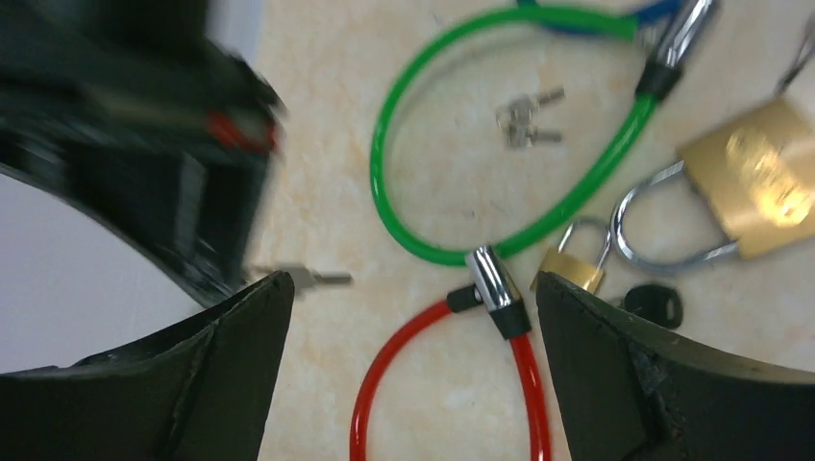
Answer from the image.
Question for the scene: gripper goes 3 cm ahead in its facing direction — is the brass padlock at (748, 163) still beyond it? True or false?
true
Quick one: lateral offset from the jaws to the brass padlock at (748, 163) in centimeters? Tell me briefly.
Around 16.1 cm right.
